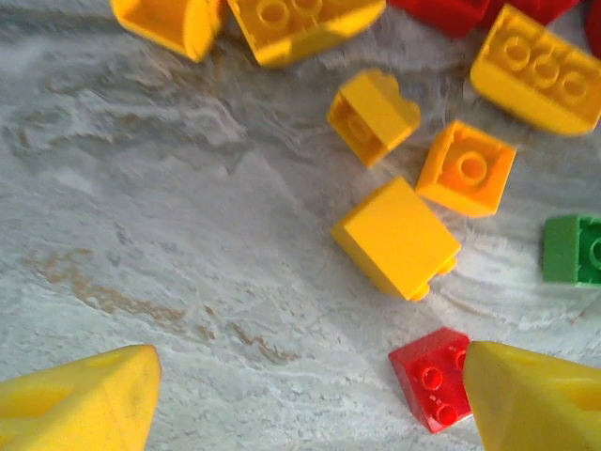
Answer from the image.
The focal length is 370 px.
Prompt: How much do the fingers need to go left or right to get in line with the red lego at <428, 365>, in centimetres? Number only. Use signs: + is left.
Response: -5

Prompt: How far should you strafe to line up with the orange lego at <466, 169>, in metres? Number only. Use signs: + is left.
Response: -0.07

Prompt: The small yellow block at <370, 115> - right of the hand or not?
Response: Yes.

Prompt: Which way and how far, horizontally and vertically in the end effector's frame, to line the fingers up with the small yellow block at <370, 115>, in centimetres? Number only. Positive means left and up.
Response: (-2, 5)

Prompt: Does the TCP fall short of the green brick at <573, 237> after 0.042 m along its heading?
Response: Yes.

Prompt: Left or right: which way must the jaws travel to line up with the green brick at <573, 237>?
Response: right

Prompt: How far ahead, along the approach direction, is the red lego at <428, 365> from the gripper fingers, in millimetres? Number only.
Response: 44

